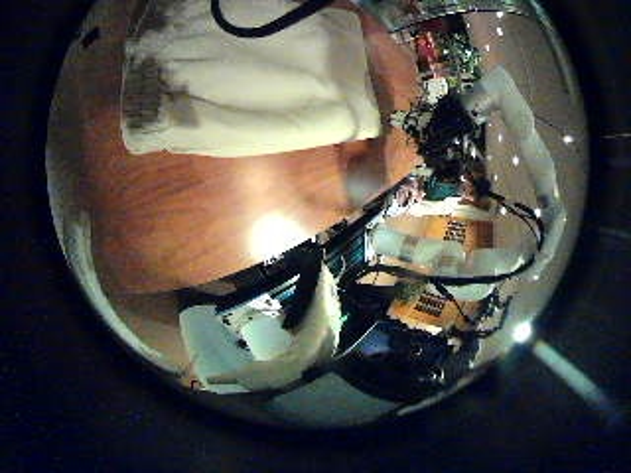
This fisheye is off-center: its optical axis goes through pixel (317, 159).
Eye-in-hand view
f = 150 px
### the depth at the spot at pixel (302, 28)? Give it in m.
~0.191 meters.

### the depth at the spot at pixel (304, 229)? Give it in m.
~0.235 meters.

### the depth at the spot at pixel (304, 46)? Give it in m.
~0.203 meters.

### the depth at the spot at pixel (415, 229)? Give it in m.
~3.210 meters.

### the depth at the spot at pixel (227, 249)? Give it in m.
~0.156 meters.

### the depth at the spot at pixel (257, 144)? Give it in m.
~0.143 meters.

